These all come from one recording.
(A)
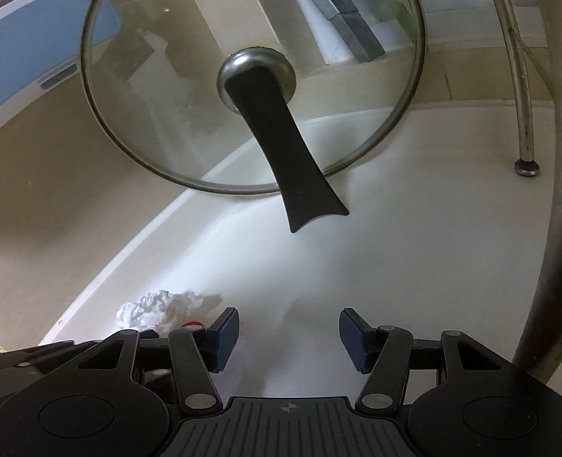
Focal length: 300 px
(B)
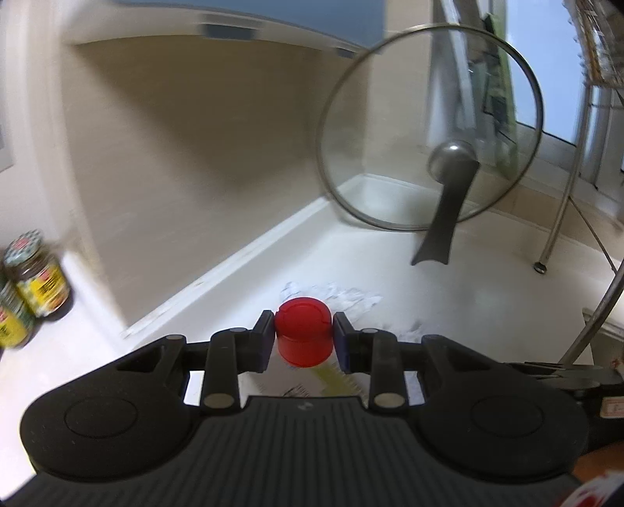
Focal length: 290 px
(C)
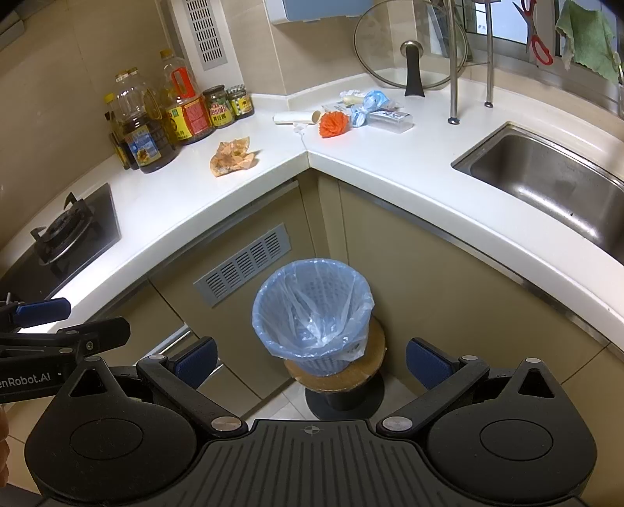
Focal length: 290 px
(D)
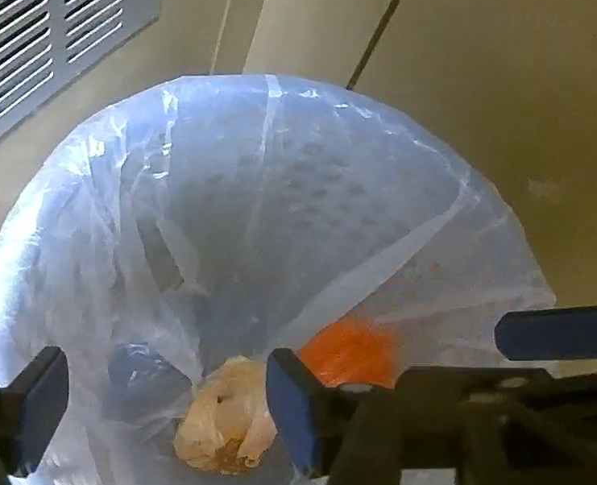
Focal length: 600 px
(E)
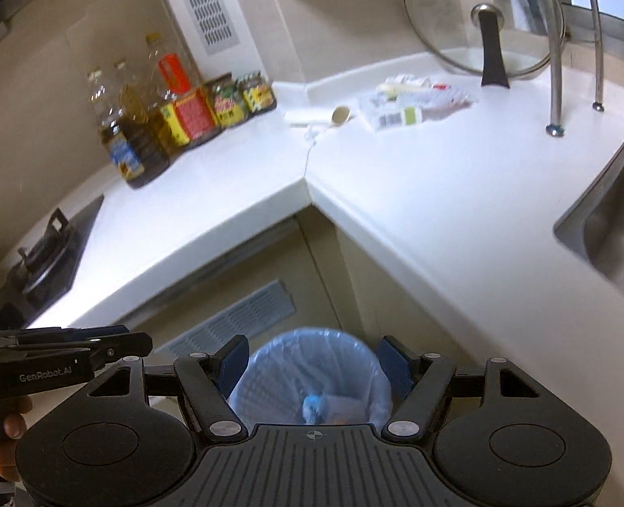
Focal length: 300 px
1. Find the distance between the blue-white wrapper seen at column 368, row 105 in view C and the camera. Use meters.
Somewhere near 0.526 metres.
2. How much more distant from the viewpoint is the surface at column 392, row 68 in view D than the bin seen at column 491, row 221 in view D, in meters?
0.046 metres.
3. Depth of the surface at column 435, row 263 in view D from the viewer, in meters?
It's 0.302 metres away.
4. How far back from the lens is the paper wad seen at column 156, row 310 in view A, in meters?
Its depth is about 0.241 metres.
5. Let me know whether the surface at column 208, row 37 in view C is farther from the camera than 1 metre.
No
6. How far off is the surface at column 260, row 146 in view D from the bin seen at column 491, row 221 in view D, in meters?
Around 0.118 metres, point to point.
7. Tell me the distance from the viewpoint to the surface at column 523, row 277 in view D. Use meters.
Roughly 0.269 metres.
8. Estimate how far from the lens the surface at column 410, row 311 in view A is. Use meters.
Roughly 0.172 metres from the viewpoint.
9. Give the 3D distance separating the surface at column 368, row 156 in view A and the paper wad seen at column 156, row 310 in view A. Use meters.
It comes to 0.289 metres.
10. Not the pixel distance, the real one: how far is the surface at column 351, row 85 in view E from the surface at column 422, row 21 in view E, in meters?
My estimate is 0.256 metres.
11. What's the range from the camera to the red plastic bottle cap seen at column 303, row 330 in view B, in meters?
Close to 0.139 metres.
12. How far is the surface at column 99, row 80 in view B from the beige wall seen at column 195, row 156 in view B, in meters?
Best guess: 0.098 metres.
